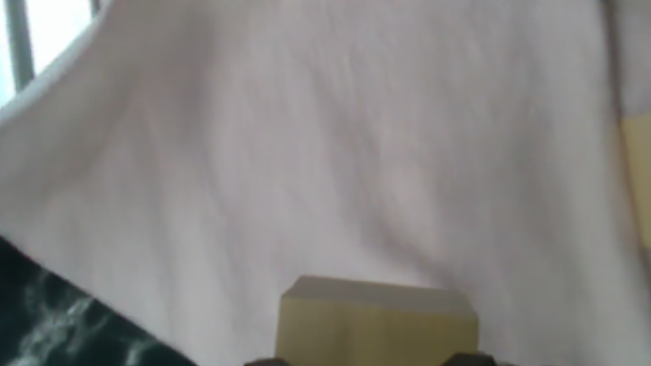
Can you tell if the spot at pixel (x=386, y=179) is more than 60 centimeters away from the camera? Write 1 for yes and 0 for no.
0
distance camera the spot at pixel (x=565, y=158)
36.1 centimeters
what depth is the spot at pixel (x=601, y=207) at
36.0 centimeters
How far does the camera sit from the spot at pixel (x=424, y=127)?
36.6 centimeters
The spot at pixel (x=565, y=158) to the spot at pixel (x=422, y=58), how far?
8.2 centimeters
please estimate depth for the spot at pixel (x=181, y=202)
37.6 centimeters
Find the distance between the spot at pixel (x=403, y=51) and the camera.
36.6 centimeters
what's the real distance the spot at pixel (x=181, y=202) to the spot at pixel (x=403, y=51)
12.7 centimeters
